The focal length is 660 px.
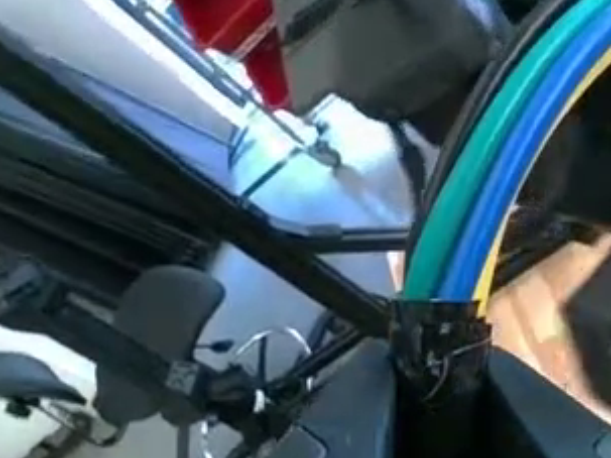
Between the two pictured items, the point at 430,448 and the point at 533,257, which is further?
the point at 533,257

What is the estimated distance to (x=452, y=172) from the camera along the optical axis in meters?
0.088

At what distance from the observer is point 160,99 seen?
114.55 inches

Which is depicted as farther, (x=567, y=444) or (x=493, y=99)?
(x=493, y=99)

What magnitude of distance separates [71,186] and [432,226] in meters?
2.873

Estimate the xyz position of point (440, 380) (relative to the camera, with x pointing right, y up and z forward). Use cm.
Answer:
(1.8, -2.0, 8.5)

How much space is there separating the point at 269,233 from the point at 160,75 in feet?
7.720

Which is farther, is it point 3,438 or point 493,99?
point 3,438

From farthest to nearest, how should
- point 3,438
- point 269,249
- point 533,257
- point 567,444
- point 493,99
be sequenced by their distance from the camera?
point 3,438
point 533,257
point 269,249
point 493,99
point 567,444

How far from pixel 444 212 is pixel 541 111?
0.019 metres

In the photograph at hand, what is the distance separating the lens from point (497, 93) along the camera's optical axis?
0.294 feet

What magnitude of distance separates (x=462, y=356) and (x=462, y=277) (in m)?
0.011

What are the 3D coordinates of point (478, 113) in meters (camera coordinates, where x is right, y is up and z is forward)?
(0.024, 0.016, 0.089)

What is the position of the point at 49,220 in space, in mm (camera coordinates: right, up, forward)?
(-1037, 28, 2797)

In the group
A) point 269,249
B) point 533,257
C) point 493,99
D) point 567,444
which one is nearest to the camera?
point 567,444

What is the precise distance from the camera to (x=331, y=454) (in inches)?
2.61

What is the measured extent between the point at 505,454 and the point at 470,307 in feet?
0.065

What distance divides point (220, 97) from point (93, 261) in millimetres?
890

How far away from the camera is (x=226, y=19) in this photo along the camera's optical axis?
2.626 m

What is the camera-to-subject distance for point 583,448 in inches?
2.56

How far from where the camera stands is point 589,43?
8.8 cm

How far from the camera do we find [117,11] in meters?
2.705

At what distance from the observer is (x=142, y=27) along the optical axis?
2.755 meters
